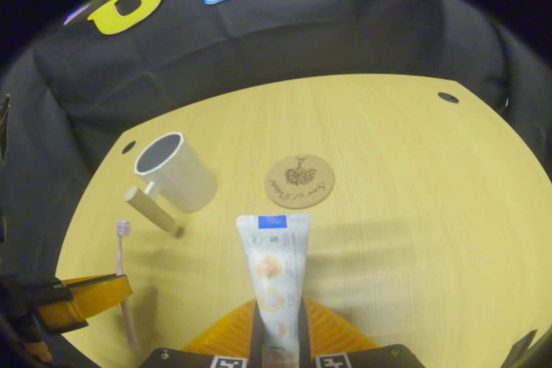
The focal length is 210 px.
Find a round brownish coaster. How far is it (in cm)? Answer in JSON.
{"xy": [299, 178], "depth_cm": 28.1}
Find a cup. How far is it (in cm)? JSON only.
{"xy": [174, 173], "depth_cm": 21.9}
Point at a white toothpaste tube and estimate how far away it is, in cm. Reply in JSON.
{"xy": [272, 235], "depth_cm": 11.7}
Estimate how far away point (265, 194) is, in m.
0.28
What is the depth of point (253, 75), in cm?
51.6
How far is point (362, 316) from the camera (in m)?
0.17
